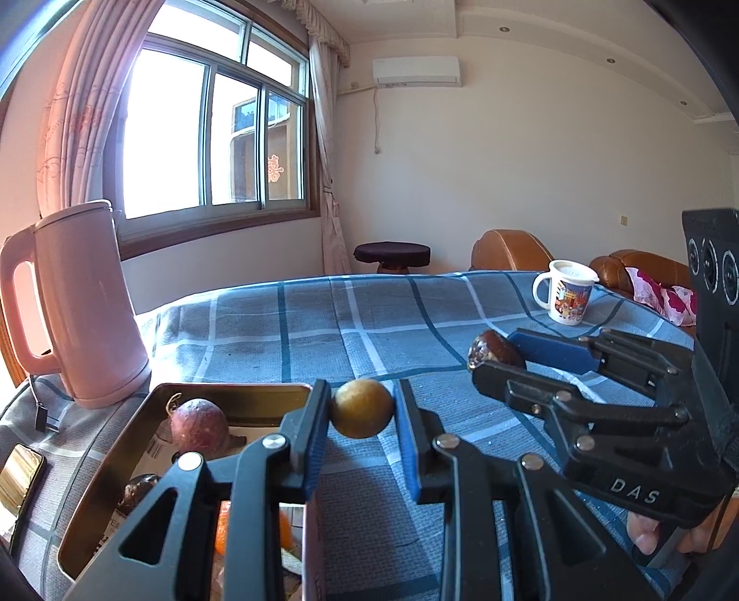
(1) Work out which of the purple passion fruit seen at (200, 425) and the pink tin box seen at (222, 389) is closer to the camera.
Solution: Checking the purple passion fruit seen at (200, 425) against the pink tin box seen at (222, 389), the one with less depth is the purple passion fruit.
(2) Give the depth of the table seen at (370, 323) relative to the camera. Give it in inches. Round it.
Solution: Relative to the camera, the table seen at (370, 323) sits at a depth of 16 inches.
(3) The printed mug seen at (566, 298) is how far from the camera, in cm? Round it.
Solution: Along the camera's viewing axis, the printed mug seen at (566, 298) is 40 centimetres out.
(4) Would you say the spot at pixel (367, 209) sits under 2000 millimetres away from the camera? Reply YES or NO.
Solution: NO
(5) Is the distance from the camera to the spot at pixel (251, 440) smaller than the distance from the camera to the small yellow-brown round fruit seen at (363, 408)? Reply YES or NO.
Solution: NO
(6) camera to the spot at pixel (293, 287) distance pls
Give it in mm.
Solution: The spot at pixel (293, 287) sits 423 millimetres from the camera.
